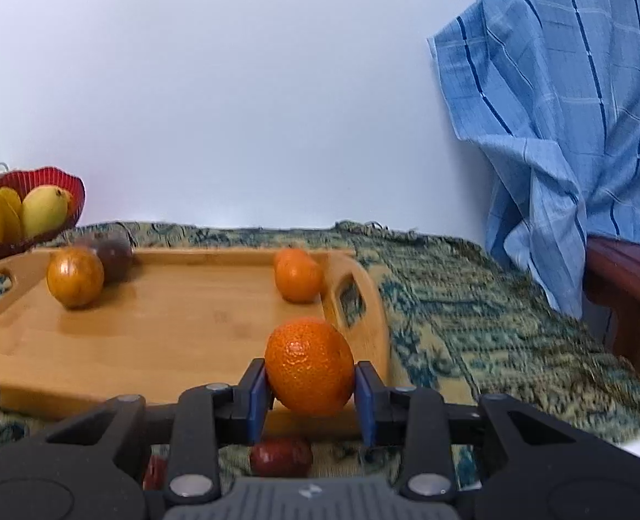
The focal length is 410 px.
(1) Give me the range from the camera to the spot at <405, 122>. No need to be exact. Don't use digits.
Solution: Seven hundred forty-three millimetres.
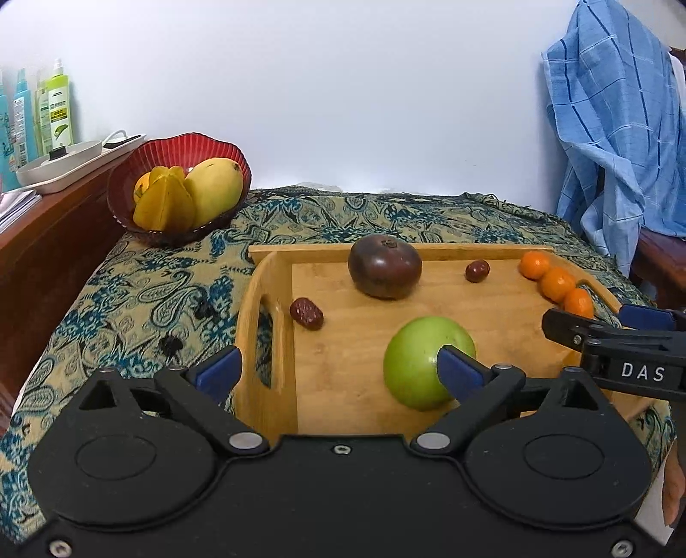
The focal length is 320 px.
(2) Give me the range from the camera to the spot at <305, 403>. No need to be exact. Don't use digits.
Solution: One hundred ninety-seven millimetres.
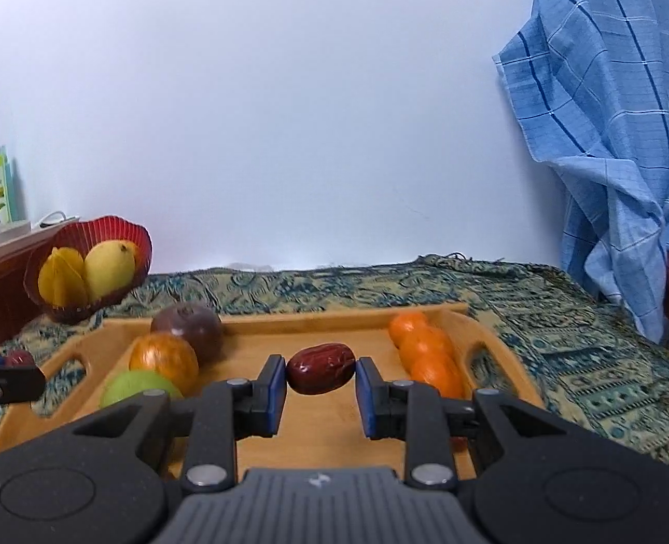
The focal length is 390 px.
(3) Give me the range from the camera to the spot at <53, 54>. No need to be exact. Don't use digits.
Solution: Five hundred eighty-five millimetres.
